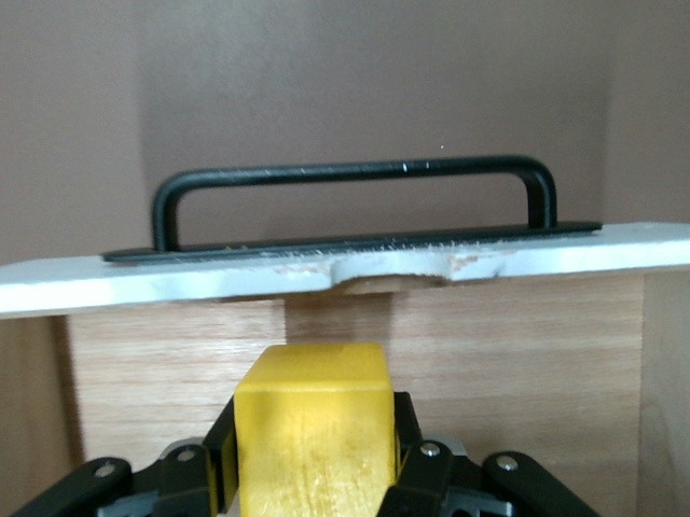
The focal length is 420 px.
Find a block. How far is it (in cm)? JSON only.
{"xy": [315, 424], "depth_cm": 13.1}
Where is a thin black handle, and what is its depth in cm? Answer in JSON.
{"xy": [537, 180], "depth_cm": 16.7}
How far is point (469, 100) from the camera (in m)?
0.31
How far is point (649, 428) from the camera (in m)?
0.21
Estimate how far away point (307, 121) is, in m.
0.30
